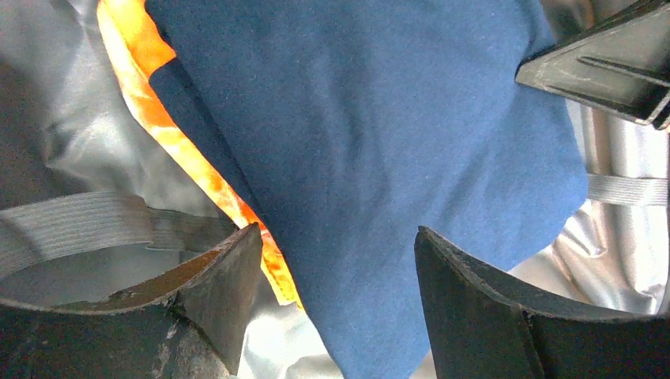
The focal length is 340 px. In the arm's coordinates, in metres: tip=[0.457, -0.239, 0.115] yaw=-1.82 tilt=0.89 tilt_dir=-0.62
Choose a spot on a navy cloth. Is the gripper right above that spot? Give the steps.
Navy cloth: at (348, 103)
Spot straight below the gripper: (316, 223)
Offset right in the image ≈ 0.015 m
Offset up in the image ≈ 0.060 m
Image right, in the arm's axes = (cos(yaw), sin(yaw)) = (cos(-1.82), sin(-1.82)) = (-0.247, -0.969)
Image up, in the arm's axes = (-sin(yaw), cos(yaw)) = (0.969, -0.247)
Move = offset right * image right + offset up * image up = 0.015 * (-0.247, -0.969) + 0.060 * (0.969, -0.247) = (0.054, -0.029) m
Goal = tip + move = (0.457, -0.239) + (0.054, -0.029) = (0.511, -0.268) m
Length of the move = sqrt(0.054^2 + (-0.029)^2) = 0.061 m
Lined up (within 0.02 m)? 0.061 >= 0.02, so no
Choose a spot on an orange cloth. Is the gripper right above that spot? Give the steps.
Orange cloth: at (138, 50)
Spot straight below the gripper: (316, 223)
Offset right in the image ≈ -0.078 m
Offset up in the image ≈ 0.081 m
Image right, in the arm's axes = (cos(yaw), sin(yaw)) = (cos(-1.82), sin(-1.82)) = (-0.247, -0.969)
Image up, in the arm's axes = (-sin(yaw), cos(yaw)) = (0.969, -0.247)
Move = offset right * image right + offset up * image up = -0.078 * (-0.247, -0.969) + 0.081 * (0.969, -0.247) = (0.098, 0.056) m
Goal = tip + move = (0.457, -0.239) + (0.098, 0.056) = (0.555, -0.183) m
Length of the move = sqrt(0.098^2 + 0.056^2) = 0.113 m
Lined up (within 0.02 m)? 0.113 >= 0.02, so no
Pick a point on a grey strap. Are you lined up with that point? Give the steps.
Grey strap: at (612, 189)
Spot straight below the gripper: (316, 223)
Offset right in the image ≈ 0.258 m
Offset up in the image ≈ 0.013 m
Image right, in the arm's axes = (cos(yaw), sin(yaw)) = (cos(-1.82), sin(-1.82)) = (-0.247, -0.969)
Image up, in the arm's axes = (-sin(yaw), cos(yaw)) = (0.969, -0.247)
Move = offset right * image right + offset up * image up = 0.258 * (-0.247, -0.969) + 0.013 * (0.969, -0.247) = (-0.051, -0.253) m
Goal = tip + move = (0.457, -0.239) + (-0.051, -0.253) = (0.406, -0.492) m
Length of the move = sqrt((-0.051)^2 + (-0.253)^2) = 0.258 m
Lined up (within 0.02 m)? 0.258 >= 0.02, so no
